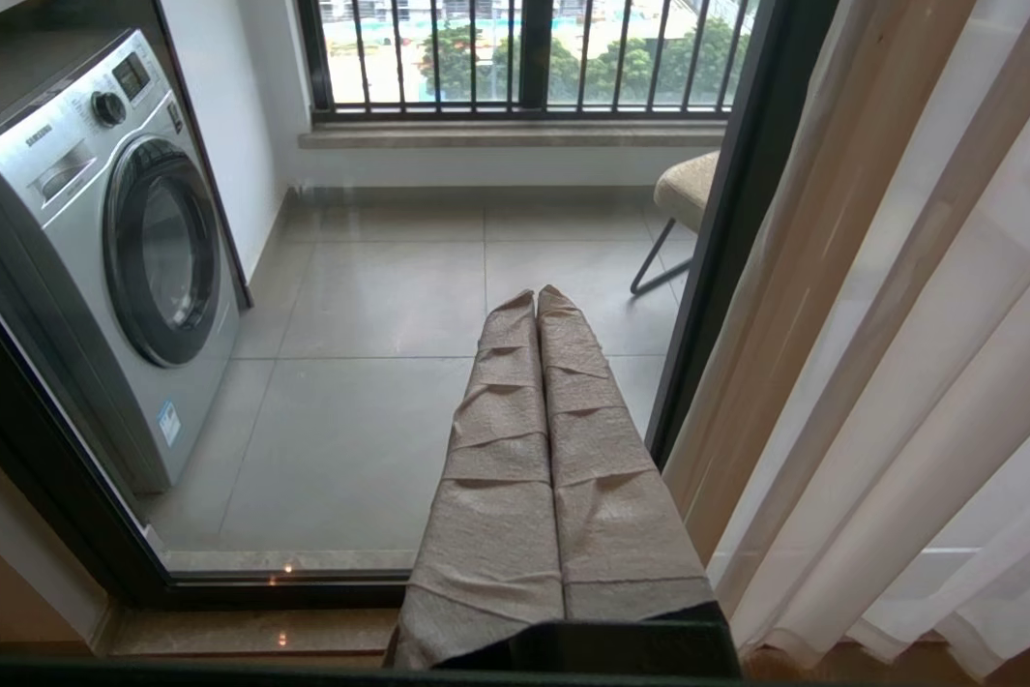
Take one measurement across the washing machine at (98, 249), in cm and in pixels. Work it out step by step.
True span ≈ 89.9 cm
Endpoints: (1, 36), (190, 452)
Span in the image = √((190 − 1)² + (452 − 36)²) = 457 px
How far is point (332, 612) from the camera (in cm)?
122.4
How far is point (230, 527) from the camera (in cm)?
136.7
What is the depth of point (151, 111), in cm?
124.5
